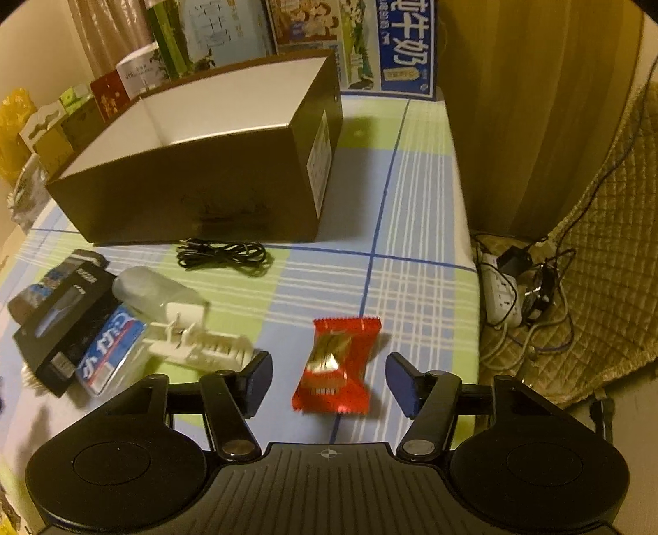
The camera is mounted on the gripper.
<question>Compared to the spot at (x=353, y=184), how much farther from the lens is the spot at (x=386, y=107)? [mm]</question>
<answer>Approx. 108 mm.</answer>
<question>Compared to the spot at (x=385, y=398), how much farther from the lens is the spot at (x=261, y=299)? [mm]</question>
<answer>Approx. 59 mm.</answer>
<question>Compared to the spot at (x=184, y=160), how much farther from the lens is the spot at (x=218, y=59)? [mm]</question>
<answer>Approx. 217 mm.</answer>
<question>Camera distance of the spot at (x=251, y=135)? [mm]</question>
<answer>Approx. 196 mm.</answer>
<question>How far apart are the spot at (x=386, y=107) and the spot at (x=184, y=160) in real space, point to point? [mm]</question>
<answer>Approx. 354 mm.</answer>
